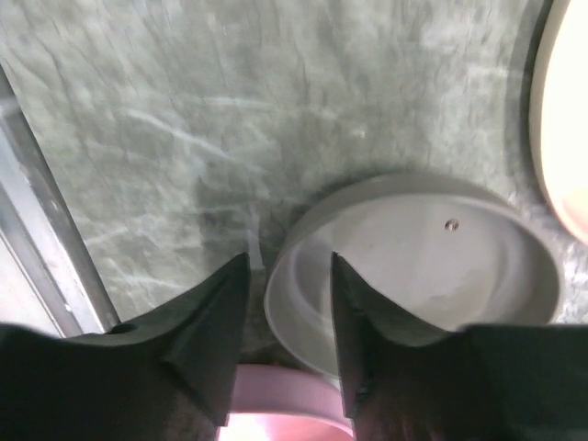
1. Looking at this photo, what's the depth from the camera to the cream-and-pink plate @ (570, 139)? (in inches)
5.5 inches
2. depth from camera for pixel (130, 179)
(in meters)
0.131 meters
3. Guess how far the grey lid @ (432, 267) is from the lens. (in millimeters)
156 millimeters
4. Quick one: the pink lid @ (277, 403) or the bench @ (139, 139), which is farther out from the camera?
the pink lid
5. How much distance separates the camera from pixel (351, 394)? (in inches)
3.3 inches
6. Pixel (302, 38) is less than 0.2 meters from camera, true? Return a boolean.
true
